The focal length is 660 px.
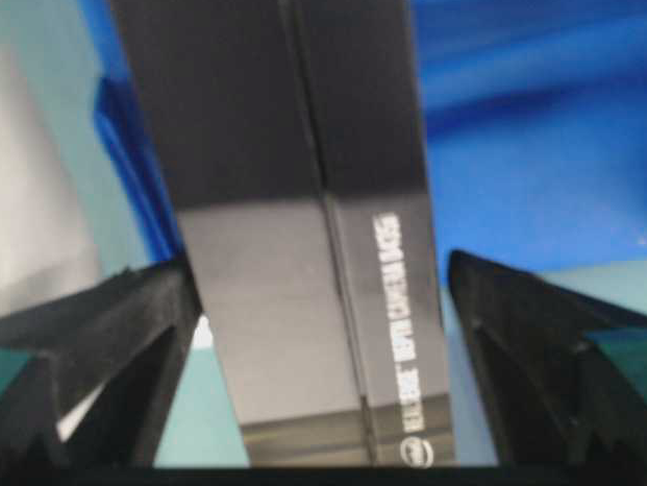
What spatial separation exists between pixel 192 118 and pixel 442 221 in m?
0.128

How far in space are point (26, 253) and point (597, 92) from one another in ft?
0.583

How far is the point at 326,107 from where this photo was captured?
0.410 feet

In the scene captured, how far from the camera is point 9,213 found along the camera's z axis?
14.3 cm

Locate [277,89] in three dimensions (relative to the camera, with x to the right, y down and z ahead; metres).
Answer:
(-0.008, -0.028, 0.123)

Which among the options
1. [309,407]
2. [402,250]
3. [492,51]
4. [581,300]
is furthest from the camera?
[492,51]

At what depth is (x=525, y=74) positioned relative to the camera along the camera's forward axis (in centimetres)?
21.3

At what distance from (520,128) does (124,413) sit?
0.509ft

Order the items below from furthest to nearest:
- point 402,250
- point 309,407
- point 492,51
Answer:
point 492,51, point 309,407, point 402,250

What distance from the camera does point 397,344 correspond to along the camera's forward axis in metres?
0.154

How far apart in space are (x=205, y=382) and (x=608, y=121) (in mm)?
198

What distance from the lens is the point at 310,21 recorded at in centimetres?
11.7

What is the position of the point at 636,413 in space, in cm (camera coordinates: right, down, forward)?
(4.1, 2.2, 8.7)

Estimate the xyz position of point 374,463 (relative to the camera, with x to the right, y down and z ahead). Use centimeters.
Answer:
(1.3, 5.7, 17.3)

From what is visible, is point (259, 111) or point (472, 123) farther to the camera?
point (472, 123)

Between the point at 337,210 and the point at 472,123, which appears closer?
the point at 337,210

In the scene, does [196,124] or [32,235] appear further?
[32,235]

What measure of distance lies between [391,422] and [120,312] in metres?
0.079

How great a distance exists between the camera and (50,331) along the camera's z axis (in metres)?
0.105

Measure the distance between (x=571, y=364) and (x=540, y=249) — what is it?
15.4 centimetres

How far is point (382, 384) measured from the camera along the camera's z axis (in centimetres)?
15.9

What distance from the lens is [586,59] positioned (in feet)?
0.693

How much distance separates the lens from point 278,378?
0.513ft
